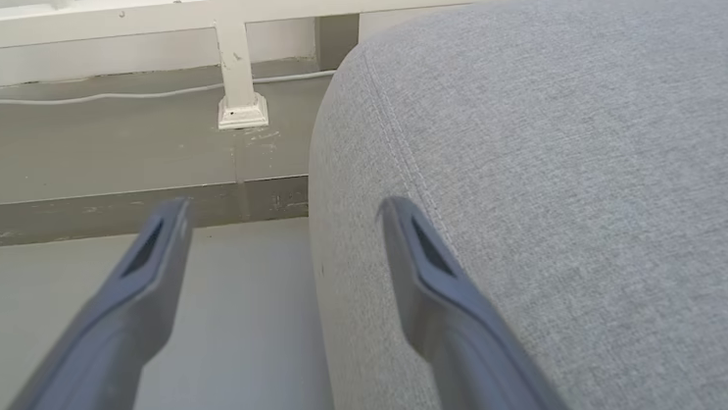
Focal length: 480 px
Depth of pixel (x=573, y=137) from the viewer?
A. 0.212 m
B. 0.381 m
A
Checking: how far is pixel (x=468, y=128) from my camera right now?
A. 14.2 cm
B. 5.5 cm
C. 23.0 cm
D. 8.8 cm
C
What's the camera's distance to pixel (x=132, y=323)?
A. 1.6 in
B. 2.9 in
B
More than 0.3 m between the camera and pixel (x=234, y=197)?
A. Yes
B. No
A
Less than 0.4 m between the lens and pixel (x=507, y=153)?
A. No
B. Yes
B
